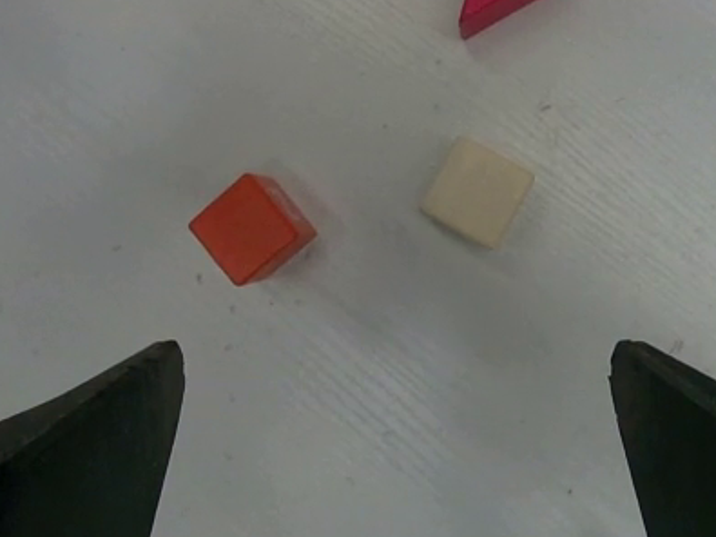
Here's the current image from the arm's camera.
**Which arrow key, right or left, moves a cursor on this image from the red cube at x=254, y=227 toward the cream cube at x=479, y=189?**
Right.

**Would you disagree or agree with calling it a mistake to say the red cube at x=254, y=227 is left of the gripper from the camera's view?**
Disagree.

